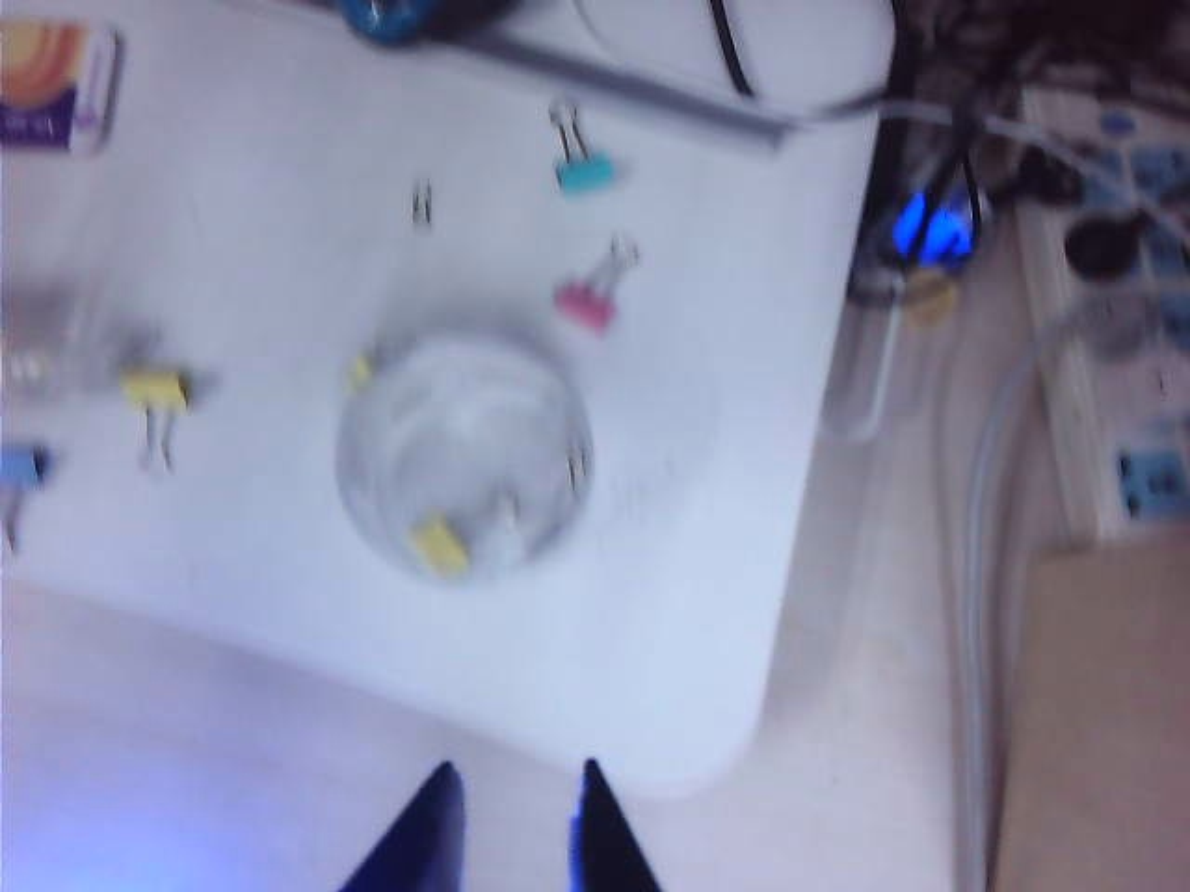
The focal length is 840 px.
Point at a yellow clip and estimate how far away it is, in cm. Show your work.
Position in the image: (432, 539)
Opposite edges: (423, 524), (459, 574)
Size in the image = sqrt((459 - 423)^2 + (574 - 524)^2) = 62 px
Actual size: about 2.8 cm
Distance = focal length * actual size / size in the image = 840 * 2.8 / 62 = 37.9 cm
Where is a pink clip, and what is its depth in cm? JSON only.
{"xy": [584, 301], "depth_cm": 39.7}
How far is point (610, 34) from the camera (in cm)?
43.4
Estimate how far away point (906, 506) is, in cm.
45.2
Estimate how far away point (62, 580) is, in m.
0.367
